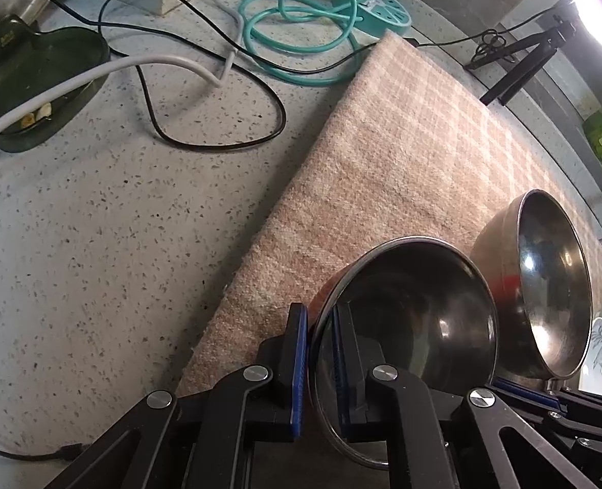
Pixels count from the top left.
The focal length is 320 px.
viewer distance to the pink plaid mat at pixel (422, 146): 245 mm.
estimated depth of the large steel bowl at pixel (537, 284): 208 mm.
the point at (561, 258) z-depth: 205 mm.
larger camera distance the point at (271, 446) or the point at (238, 187): The point at (238, 187).
the point at (229, 235) camera depth: 201 mm.
real distance the pink plaid mat at pixel (422, 146) to the large steel bowl at pixel (537, 284): 157 mm.
